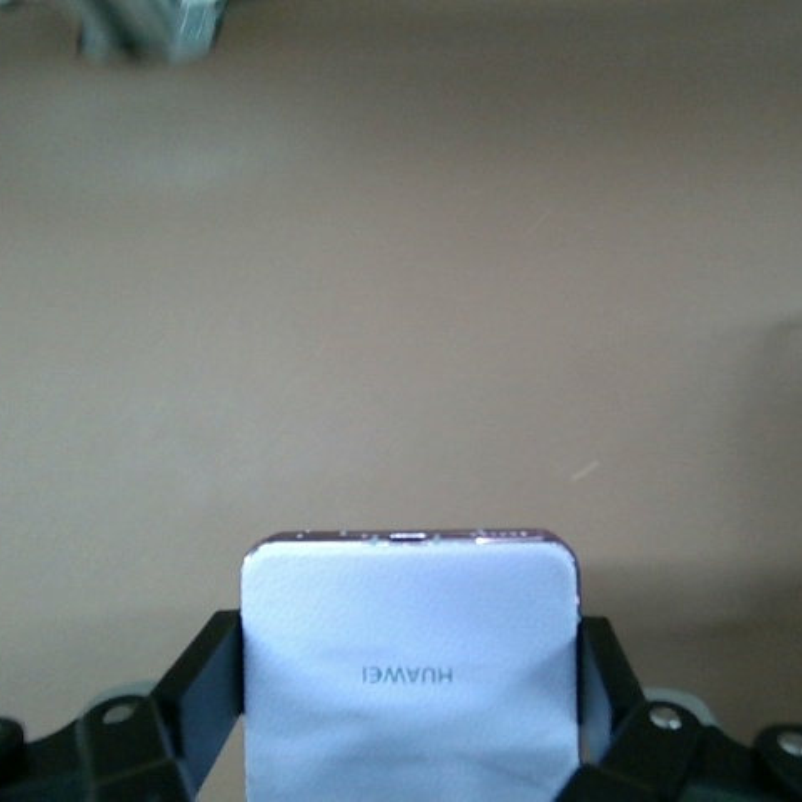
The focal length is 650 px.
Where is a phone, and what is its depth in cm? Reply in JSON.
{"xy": [413, 655], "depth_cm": 13.8}
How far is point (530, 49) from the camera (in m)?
0.377
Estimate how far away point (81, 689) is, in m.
0.320
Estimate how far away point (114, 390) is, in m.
0.344
